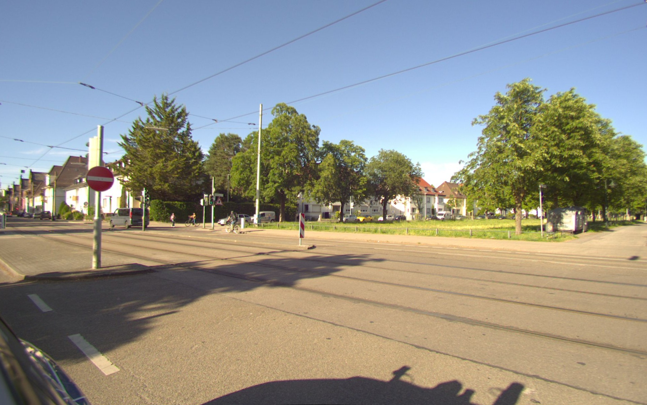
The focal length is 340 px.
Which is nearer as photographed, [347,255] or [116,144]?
[347,255]

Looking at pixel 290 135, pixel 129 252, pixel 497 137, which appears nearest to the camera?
pixel 129 252

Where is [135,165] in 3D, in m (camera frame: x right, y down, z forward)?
(-23.57, -4.54, 43.38)

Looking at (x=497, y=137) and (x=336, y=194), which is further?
(x=336, y=194)

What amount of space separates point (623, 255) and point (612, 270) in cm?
572

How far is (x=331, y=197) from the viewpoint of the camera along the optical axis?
41.5m

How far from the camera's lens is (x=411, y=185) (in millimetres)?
49146

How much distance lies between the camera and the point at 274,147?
34.0 metres

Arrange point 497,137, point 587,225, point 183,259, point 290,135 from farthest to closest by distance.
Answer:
point 290,135, point 587,225, point 497,137, point 183,259

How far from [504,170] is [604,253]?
6.20 meters

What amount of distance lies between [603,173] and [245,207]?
43300 millimetres

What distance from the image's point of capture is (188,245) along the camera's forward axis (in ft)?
49.4

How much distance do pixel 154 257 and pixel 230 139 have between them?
68.0 metres

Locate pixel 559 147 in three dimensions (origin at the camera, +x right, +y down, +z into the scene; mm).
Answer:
(13261, -2881, 18510)

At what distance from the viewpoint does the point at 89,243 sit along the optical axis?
16.5m

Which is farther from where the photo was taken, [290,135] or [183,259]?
[290,135]

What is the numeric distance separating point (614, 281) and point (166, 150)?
155ft

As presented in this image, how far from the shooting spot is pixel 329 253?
11862mm

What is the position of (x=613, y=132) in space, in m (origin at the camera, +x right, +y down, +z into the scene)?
(25.64, -5.83, 29.20)

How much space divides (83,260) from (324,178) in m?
27.3

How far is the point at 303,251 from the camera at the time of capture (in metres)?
12.6

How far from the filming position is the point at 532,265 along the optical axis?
31.1ft

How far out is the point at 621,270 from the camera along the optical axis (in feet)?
29.2
